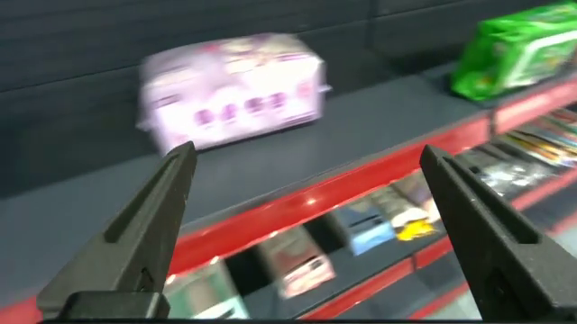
Need depth of the spot at pixel 283,201 from the camera.
A: 23.2 cm
B: 33.3 cm
C: 47.8 cm
B: 33.3 cm
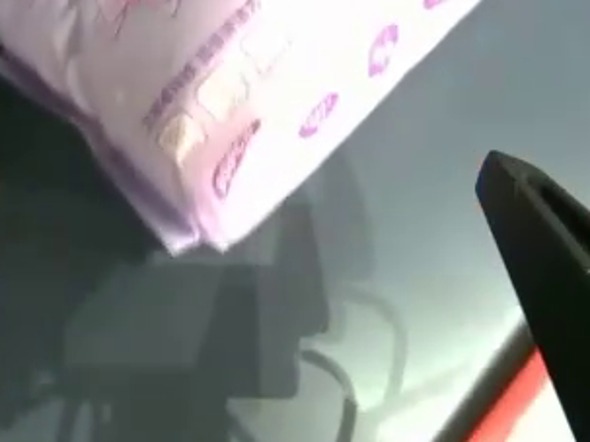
Need depth of the spot at pixel 14,439 from the camera.
A: 13.3 cm
B: 24.3 cm
C: 44.4 cm
D: 80.9 cm
B: 24.3 cm
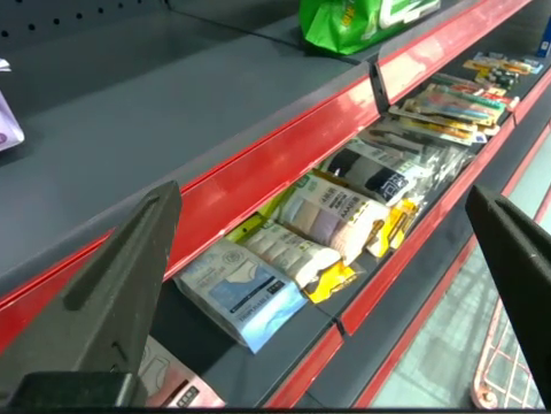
Need depth of the spot at pixel 491,46 from the camera.
A: 138.3 cm
B: 89.8 cm
A: 138.3 cm
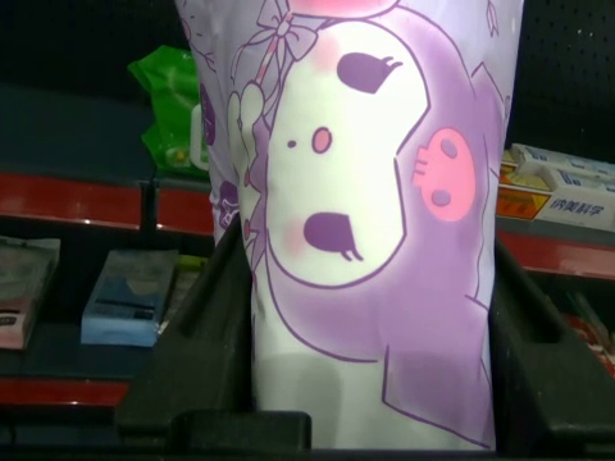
Need depth of the spot at pixel 30,361 from the camera.
A: 44.8 cm
B: 66.9 cm
B: 66.9 cm
